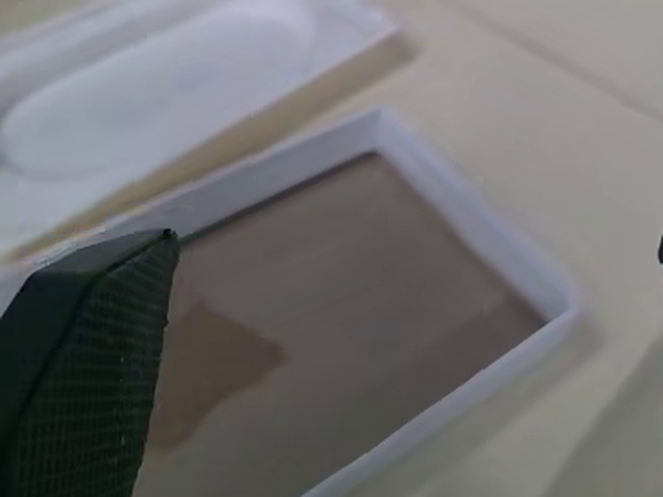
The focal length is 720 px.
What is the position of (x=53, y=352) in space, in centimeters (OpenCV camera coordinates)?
(-2.5, 0.9, 6.6)

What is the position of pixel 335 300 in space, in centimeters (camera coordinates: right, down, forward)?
(0.1, 1.6, 22.4)

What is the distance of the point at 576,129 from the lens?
0.269 m

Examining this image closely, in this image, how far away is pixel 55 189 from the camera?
0.240 meters

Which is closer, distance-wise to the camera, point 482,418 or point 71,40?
point 482,418

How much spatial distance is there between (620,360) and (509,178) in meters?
0.073

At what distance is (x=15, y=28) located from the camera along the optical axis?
296mm

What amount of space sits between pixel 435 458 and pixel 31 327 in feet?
0.477

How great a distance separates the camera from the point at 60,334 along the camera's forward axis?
68 mm

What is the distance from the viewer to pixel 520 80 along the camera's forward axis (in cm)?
28.5

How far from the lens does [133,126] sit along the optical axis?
26.2cm

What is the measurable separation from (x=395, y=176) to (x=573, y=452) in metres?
0.109

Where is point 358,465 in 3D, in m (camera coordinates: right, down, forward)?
(0.007, 0.055, 0.186)

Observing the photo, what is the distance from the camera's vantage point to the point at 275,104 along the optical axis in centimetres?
27.1

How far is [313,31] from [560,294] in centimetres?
15.4

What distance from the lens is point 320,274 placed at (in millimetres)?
229

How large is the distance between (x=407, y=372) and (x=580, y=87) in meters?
0.149

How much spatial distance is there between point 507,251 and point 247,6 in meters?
0.164

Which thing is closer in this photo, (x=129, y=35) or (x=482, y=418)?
(x=482, y=418)

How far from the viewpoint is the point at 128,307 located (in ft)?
0.272
